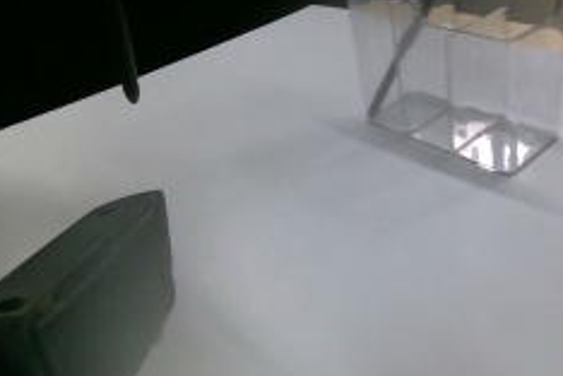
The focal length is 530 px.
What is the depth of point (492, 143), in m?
0.303
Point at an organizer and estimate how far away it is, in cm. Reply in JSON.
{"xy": [460, 34], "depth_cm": 27.9}
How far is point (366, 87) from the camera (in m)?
0.367
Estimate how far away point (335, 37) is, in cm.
54.9
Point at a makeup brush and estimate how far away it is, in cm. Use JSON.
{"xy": [405, 42], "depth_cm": 31.4}
